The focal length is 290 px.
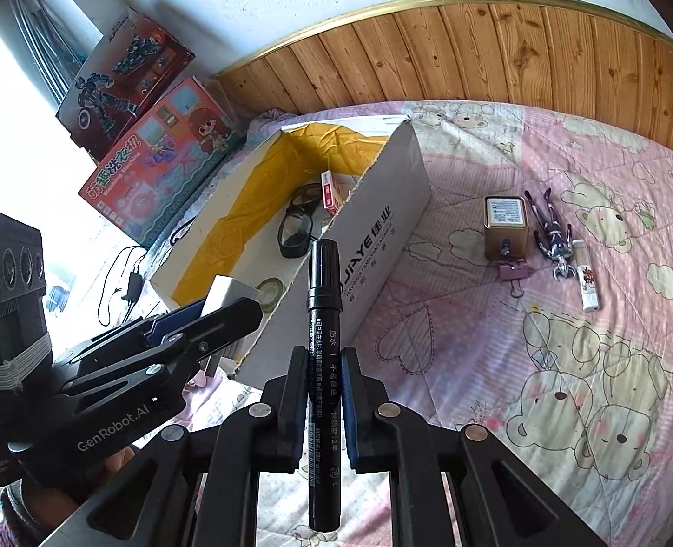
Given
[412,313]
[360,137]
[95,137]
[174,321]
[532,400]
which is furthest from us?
[95,137]

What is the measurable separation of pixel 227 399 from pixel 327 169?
36.4 centimetres

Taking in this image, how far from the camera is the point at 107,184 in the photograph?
1.830 ft

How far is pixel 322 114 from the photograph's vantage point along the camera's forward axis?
618 mm

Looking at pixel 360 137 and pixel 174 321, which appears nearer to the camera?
pixel 174 321

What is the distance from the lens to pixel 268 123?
0.718m

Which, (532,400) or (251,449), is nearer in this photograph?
(251,449)

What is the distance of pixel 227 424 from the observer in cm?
6.7

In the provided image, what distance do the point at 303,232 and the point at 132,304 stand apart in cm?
47.5

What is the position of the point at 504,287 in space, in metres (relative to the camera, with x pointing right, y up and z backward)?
(0.168, -0.013, -0.252)

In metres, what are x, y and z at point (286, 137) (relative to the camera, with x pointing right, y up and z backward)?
(-0.077, 0.212, -0.408)

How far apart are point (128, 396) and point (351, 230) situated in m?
0.199

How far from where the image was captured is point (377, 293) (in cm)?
30.7

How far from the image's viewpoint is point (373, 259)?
0.275 m

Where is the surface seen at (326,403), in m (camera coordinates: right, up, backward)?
(-0.003, -0.051, -0.105)

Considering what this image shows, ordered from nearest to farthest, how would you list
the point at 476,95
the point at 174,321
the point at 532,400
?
1. the point at 174,321
2. the point at 532,400
3. the point at 476,95

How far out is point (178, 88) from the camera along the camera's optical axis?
615mm

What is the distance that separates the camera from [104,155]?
598 millimetres

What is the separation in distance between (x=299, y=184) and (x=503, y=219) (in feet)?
1.078

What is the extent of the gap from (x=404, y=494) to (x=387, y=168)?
255 millimetres

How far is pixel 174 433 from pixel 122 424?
2.6 centimetres

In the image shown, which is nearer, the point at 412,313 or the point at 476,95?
the point at 412,313

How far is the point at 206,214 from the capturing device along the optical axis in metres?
0.357
